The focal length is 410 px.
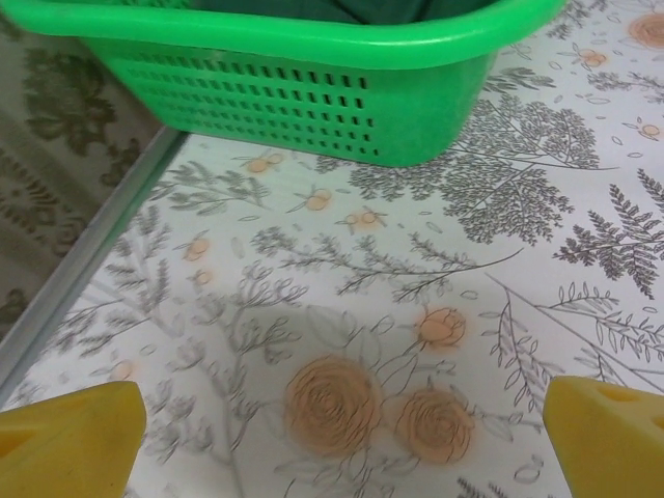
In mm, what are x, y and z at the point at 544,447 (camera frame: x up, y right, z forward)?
(-71, 75, 144)

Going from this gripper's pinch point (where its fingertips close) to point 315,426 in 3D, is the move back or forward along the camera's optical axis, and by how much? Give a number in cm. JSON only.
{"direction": "forward", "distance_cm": 6.5}

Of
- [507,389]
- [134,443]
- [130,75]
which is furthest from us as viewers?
[130,75]

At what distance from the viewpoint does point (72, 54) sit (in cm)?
26.6

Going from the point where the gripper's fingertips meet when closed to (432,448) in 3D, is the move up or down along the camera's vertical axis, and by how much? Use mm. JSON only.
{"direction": "down", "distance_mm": 40}

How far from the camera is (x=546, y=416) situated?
0.306 ft

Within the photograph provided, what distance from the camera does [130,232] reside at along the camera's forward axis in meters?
0.225

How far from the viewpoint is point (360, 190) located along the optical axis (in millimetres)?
219

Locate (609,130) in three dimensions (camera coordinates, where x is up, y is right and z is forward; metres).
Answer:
(0.065, 0.149, 0.217)

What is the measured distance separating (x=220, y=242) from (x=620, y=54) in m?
0.267

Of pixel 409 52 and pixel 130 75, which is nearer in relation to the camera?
pixel 409 52

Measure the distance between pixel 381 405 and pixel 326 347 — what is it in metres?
0.033

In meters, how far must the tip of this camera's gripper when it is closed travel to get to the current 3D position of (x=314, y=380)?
0.078

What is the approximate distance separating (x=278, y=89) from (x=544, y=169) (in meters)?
0.141

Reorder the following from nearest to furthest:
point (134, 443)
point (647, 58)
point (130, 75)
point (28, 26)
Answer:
point (134, 443), point (28, 26), point (130, 75), point (647, 58)

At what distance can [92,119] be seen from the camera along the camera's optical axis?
28.9cm

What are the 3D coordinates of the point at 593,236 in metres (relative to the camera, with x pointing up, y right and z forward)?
(0.006, 0.120, 0.186)

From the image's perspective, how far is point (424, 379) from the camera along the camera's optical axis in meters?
0.163

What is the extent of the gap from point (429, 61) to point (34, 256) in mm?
278

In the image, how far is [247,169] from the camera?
239 millimetres

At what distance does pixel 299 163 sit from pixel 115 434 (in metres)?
0.178

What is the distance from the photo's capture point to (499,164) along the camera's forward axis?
0.705ft

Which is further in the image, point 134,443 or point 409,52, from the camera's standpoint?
point 409,52

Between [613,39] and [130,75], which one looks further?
[613,39]

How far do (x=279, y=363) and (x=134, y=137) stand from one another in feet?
0.812

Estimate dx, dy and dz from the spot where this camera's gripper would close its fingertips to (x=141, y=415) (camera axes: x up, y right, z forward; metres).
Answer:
(-0.005, -0.047, 0.000)

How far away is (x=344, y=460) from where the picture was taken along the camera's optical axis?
151mm
